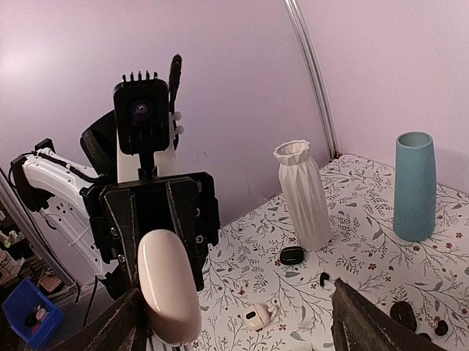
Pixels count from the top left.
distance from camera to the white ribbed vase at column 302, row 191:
45 cm.
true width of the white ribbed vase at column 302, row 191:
8 cm.
